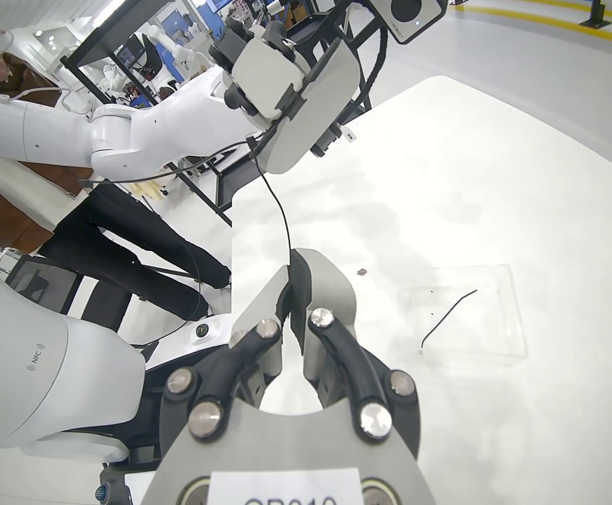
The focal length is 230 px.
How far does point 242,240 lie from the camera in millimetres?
496

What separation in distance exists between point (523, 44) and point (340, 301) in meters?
2.160

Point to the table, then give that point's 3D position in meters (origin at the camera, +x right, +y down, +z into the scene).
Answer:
(478,167), at (0.278, -0.124, 0.331)

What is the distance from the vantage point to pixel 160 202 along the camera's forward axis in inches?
93.75

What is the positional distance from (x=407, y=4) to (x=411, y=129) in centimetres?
37.3

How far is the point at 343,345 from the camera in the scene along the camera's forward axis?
0.074 meters

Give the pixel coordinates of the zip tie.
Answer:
(284, 213)

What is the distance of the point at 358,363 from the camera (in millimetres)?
68

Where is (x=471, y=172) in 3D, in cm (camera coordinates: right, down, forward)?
(26.7, -11.7, 33.3)

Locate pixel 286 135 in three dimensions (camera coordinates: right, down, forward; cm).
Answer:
(-0.4, -4.6, 9.3)

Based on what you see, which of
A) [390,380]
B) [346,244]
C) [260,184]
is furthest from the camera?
[260,184]

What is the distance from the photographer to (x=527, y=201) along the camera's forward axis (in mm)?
274

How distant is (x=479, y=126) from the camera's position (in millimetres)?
369

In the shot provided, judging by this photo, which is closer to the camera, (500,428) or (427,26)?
(427,26)

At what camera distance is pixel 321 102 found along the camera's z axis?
3.50 inches

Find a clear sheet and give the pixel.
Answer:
(507, 311)

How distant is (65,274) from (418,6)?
5.910 feet

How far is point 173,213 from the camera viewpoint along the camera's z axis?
2.105 meters

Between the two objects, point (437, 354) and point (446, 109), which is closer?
point (437, 354)

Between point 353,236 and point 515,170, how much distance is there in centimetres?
24.8
